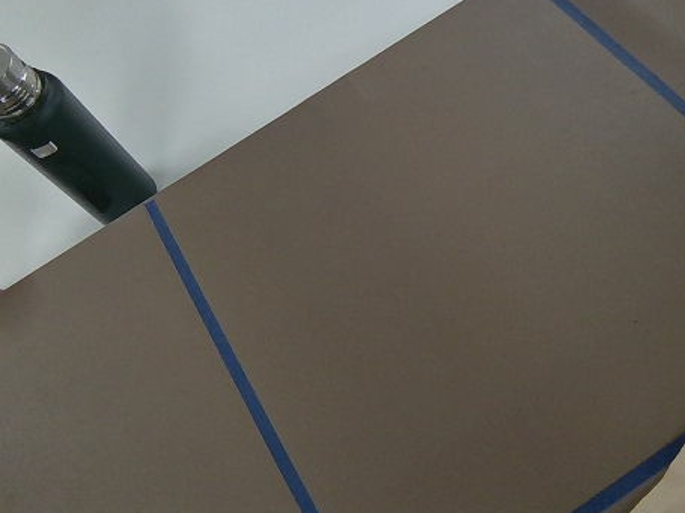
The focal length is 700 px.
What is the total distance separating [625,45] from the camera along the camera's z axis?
0.57 m

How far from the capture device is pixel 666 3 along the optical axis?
58.0 centimetres

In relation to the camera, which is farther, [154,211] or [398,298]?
[154,211]

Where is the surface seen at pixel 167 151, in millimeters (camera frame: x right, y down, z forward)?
(-192, -116, 774)

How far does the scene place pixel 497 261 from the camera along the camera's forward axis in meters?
0.52

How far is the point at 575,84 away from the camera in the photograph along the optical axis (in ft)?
1.86

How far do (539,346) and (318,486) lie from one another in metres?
0.18

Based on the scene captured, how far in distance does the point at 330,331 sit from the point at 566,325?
0.17 m

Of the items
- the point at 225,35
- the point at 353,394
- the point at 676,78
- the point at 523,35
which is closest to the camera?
the point at 353,394

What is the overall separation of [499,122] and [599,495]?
0.29 metres

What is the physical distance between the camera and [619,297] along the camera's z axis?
49.0 cm

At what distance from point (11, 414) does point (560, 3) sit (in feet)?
1.88

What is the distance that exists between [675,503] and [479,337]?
0.523 feet

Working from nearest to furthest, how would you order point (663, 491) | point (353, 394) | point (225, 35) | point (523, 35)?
point (663, 491) < point (353, 394) < point (523, 35) < point (225, 35)

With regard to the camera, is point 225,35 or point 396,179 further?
point 225,35

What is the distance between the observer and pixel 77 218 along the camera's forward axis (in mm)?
766

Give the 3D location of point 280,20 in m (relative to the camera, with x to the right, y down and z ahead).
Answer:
(-0.072, -0.277, 0.816)

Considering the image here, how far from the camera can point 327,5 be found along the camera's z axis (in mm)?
810

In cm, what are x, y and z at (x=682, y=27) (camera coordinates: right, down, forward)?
(28.1, -18.9, 56.7)

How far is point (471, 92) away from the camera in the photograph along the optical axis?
1.930ft

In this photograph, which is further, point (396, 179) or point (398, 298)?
point (396, 179)

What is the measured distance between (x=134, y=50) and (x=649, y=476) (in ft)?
2.37

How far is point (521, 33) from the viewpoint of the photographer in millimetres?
601
